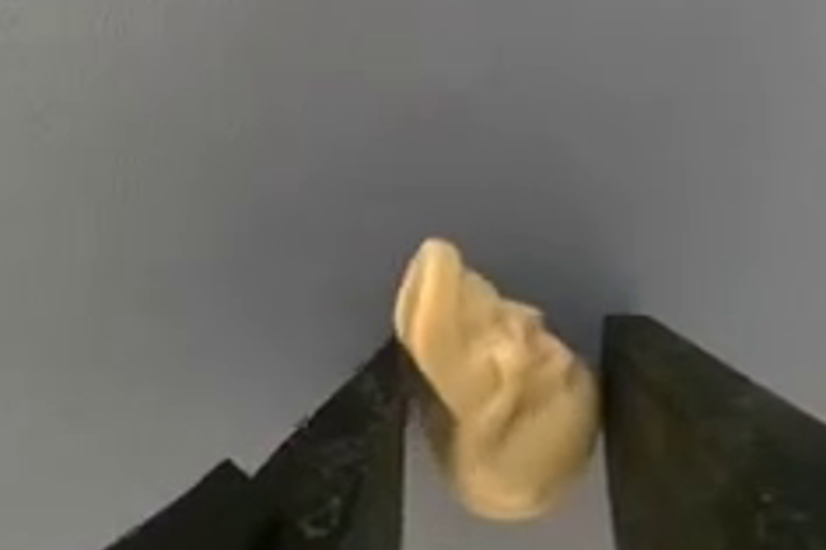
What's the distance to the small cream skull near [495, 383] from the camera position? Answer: Looks like 9.7 centimeters.
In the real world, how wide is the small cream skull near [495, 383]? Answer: Best guess: 1.3 centimeters.
